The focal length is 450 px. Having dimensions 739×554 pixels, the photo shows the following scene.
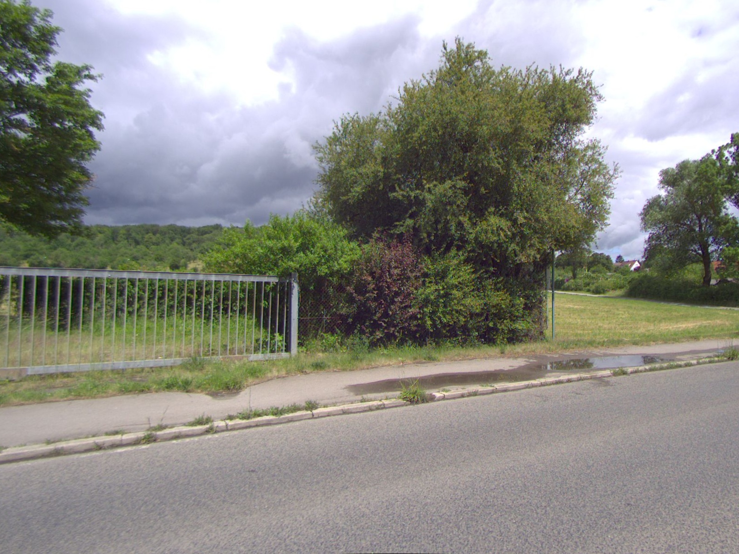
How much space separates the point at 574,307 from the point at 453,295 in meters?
24.2

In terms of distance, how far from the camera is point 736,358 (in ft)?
32.6

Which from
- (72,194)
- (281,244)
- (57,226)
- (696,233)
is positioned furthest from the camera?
(696,233)

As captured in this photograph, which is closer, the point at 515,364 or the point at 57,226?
the point at 515,364

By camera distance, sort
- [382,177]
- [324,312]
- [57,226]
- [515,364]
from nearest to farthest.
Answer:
[515,364] < [324,312] < [382,177] < [57,226]

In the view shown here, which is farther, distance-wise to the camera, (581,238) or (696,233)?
(696,233)

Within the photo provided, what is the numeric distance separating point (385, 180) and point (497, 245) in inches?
138

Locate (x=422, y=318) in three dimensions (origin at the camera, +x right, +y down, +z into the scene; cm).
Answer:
(124, 92, 1044)

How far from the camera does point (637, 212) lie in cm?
5100

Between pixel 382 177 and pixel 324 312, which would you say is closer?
pixel 324 312

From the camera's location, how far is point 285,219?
33.6 ft

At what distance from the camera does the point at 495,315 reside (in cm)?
1207

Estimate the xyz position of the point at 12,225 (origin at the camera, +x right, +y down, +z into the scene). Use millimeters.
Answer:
(-10572, -1461, 14200)

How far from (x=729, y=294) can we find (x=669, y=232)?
455 inches

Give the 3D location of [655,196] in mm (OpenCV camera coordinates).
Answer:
(33873, -9174, 51940)

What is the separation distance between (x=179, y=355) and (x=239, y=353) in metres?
1.10

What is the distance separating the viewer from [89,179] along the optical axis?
1715 centimetres

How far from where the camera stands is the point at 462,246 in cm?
1118

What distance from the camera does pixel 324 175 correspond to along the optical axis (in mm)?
13357

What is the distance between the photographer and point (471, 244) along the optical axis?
36.6 ft

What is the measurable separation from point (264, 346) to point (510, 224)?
21.7ft

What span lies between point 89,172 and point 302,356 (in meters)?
12.8

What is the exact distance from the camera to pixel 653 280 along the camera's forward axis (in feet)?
170
